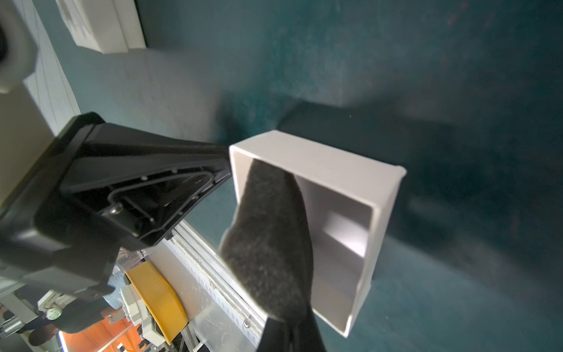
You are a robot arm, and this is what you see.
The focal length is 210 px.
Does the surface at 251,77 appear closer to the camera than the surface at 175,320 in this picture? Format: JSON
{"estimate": true}

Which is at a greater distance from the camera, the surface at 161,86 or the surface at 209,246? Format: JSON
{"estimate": "surface at 209,246"}

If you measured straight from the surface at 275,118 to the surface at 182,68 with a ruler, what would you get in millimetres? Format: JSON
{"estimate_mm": 97}

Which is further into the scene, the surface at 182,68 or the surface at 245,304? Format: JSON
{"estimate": "surface at 245,304"}

